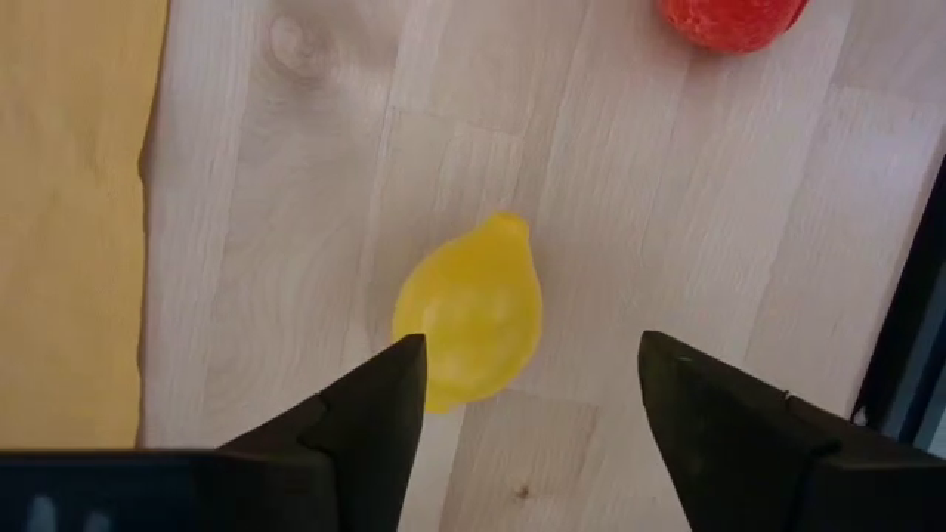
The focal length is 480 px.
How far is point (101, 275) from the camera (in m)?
0.159
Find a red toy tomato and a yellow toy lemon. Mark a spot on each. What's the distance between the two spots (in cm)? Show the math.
Red toy tomato: pixel (733, 27), depth: about 13.3 cm
Yellow toy lemon: pixel (470, 294), depth: about 13.5 cm
Gap in the image plane: about 10.5 cm
Depth gap = 13.5 - 13.3 = 0.2 cm
Distance = sqrt(gap in the image plane^2 + depth gap^2) = sqrt(10.5^2 + 0.2^2) = 10.5 cm
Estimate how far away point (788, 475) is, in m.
0.061
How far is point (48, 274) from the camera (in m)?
0.160
